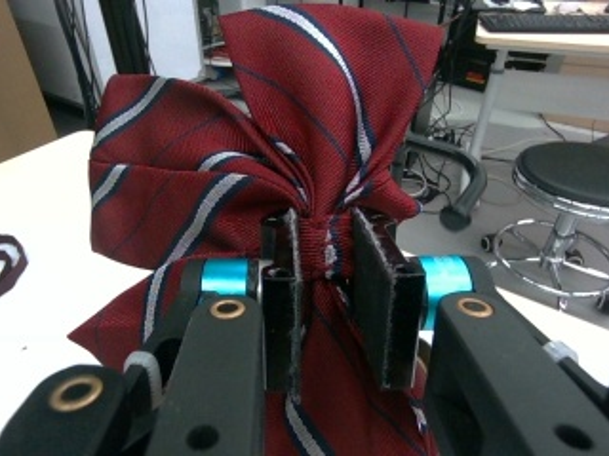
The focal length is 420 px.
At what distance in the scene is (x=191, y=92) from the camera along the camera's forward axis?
110 mm

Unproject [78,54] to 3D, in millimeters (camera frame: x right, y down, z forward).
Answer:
(-638, -492, 1127)

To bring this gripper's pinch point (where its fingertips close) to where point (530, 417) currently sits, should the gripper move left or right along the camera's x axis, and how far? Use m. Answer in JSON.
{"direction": "right", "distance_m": 0.024}

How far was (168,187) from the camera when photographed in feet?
0.37

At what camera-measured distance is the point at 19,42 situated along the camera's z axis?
1.58 metres

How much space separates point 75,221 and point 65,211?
27 millimetres

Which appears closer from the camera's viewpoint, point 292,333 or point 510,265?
point 292,333

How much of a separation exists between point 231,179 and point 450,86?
8.944ft

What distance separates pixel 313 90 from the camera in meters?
0.10

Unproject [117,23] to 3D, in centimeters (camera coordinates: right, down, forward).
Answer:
(-56.2, -61.3, 120.1)

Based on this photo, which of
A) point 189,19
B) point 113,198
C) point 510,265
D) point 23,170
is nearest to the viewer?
point 113,198

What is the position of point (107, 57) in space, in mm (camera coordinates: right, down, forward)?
(-687, -593, 1397)

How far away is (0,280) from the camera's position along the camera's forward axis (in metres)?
0.38

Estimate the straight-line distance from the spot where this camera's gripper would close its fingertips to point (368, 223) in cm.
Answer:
2.2

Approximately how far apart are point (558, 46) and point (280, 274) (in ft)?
4.25

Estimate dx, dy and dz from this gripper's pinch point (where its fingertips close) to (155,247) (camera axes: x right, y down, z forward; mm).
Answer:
(-49, 0, 14)

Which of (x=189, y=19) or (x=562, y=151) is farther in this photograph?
(x=189, y=19)

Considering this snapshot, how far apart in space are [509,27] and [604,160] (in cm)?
44.0

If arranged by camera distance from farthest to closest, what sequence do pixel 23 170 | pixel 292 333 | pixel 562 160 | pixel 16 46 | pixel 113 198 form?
pixel 16 46, pixel 562 160, pixel 23 170, pixel 113 198, pixel 292 333

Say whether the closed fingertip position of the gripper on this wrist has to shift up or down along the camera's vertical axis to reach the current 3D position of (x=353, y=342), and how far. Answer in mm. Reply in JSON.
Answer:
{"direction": "down", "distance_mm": 20}

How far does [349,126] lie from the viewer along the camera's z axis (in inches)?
3.88

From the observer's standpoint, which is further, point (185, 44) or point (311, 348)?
point (185, 44)

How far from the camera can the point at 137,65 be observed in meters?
1.28

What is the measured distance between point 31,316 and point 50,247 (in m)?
0.10

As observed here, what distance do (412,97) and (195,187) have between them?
0.06 metres

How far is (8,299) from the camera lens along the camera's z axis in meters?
0.38

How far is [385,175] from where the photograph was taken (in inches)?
4.16
